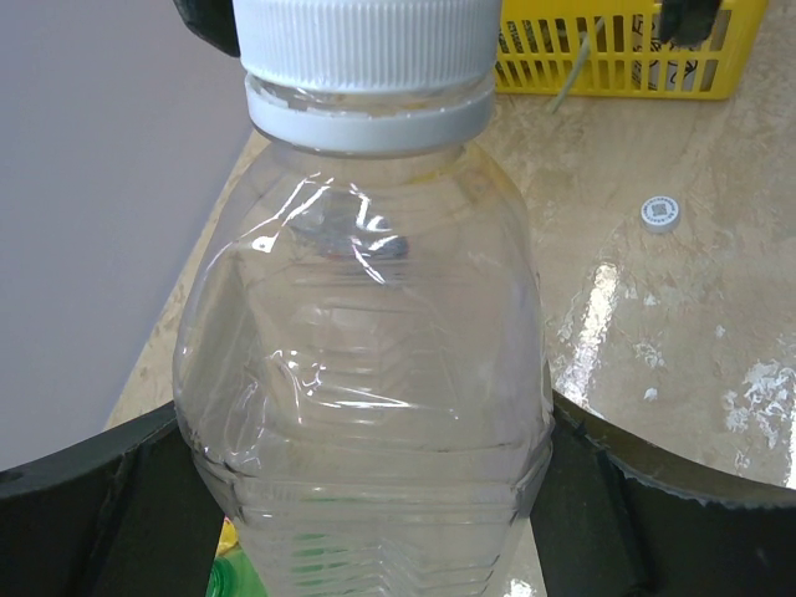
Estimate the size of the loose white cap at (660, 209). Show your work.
Real size: about 3.2 cm
Endpoints: (660, 195), (660, 231)
Size in pixels = 231 - 195 = 36 px
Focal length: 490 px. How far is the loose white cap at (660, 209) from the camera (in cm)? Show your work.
Depth = focal length * real size / size in pixels = 490 * 3.2 / 36 = 43.6 cm
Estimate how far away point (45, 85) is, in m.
0.511
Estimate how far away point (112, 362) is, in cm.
61.6
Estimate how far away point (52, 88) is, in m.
0.516
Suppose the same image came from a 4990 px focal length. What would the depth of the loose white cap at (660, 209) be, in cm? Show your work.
Depth = focal length * real size / size in pixels = 4990 * 3.2 / 36 = 443.6 cm
